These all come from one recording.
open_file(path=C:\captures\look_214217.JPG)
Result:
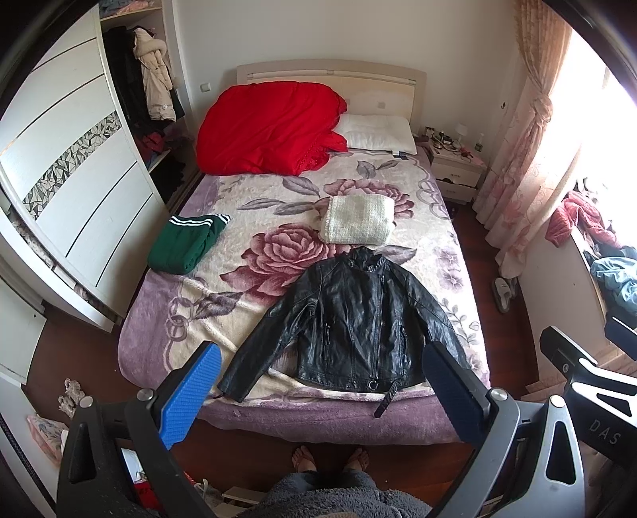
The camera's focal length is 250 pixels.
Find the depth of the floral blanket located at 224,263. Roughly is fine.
around 94 cm
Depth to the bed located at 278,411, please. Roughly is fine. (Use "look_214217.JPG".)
around 65 cm
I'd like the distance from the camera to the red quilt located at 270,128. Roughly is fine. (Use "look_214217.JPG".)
around 123 cm
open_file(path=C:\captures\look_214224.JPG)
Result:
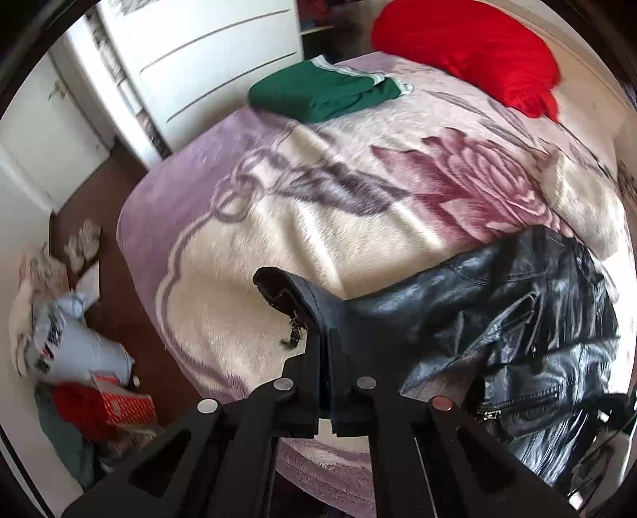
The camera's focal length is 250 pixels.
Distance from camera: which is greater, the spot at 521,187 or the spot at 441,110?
the spot at 441,110
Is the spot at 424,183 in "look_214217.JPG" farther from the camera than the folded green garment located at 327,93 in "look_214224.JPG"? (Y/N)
Y
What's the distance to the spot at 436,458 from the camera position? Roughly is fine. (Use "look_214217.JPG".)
around 86 cm
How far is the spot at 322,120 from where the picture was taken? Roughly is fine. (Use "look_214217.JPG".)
around 134 cm
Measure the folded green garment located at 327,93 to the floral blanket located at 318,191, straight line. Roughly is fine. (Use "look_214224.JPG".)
around 27 cm
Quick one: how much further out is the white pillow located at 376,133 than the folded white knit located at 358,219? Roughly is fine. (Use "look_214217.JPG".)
around 51 cm
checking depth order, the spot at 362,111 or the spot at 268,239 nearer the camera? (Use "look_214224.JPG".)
the spot at 268,239
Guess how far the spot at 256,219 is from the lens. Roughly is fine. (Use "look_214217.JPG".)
around 108 cm
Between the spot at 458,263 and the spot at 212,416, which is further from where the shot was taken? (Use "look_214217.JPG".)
the spot at 458,263
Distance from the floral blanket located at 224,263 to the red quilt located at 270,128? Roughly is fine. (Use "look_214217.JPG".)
around 86 cm
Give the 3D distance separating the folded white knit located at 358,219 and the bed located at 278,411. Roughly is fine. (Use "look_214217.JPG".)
around 76 cm
